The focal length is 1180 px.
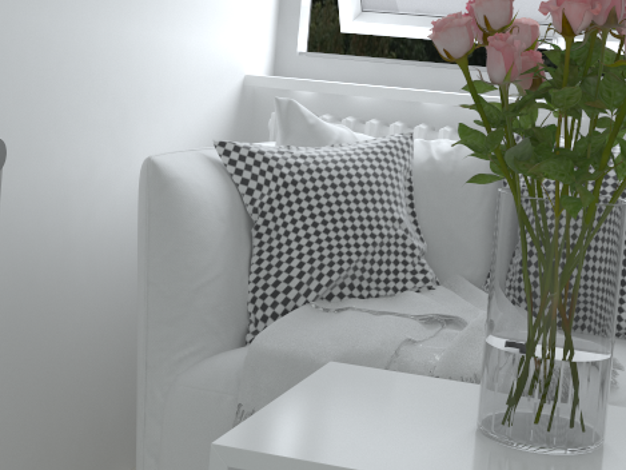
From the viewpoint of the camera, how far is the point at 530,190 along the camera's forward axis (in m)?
1.50

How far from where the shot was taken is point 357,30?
365 centimetres

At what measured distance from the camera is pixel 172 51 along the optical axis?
2.71 meters

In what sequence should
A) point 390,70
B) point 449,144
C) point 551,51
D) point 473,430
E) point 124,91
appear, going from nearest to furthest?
point 551,51 < point 473,430 < point 124,91 < point 449,144 < point 390,70

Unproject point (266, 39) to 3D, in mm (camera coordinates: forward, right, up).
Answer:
(3256, -130, 541)

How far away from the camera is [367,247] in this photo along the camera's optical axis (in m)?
2.42

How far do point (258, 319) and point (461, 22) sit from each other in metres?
1.12

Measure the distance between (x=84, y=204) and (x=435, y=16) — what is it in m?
1.53

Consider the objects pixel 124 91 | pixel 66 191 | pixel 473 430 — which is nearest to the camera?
pixel 473 430

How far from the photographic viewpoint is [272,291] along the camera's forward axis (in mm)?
2373

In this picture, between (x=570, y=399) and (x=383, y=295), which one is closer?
(x=570, y=399)

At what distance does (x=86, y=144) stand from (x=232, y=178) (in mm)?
300

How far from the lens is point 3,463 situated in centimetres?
228

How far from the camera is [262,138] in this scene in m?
3.23

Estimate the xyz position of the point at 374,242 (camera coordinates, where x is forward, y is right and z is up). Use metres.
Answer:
(2.42, 0.13, -0.01)

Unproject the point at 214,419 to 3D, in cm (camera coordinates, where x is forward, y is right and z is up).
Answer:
(216, -17, -33)

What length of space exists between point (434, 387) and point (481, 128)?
56.4 inches

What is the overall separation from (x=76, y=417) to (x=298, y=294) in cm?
55

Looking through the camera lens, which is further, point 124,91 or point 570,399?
point 124,91

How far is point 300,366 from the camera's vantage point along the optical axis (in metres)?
2.09

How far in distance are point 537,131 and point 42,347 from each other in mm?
1254

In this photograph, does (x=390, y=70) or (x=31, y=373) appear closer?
(x=31, y=373)

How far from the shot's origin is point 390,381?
5.68ft
